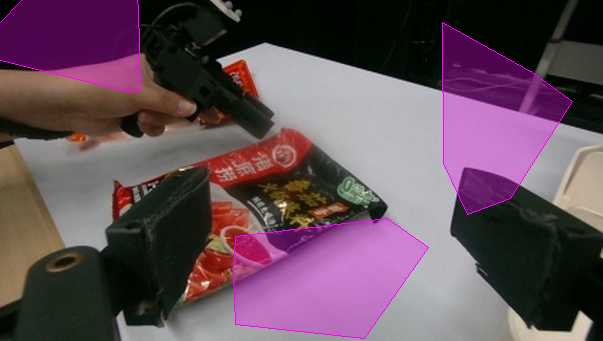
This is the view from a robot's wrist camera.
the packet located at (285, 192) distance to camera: 285 mm
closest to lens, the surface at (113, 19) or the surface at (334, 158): The surface at (334, 158)
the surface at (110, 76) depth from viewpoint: 272 mm
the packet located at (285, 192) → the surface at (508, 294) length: 220 mm
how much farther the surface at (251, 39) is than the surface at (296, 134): 1142 mm
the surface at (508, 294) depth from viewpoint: 75 mm
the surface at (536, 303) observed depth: 67 mm
